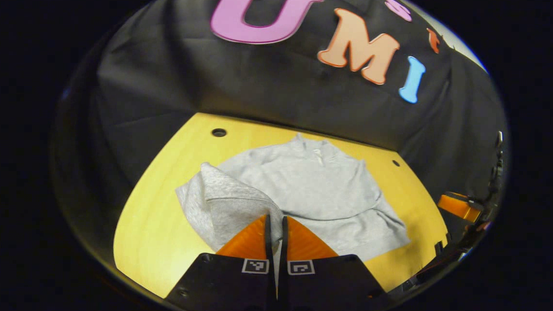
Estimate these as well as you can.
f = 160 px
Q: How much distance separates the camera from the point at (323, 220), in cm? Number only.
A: 29
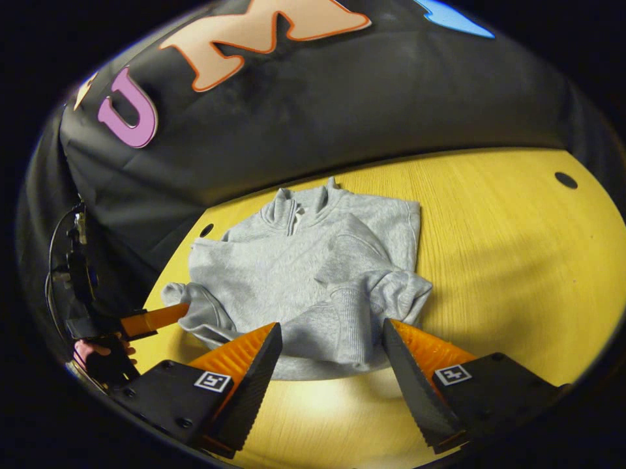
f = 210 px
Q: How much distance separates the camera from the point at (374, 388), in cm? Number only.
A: 13
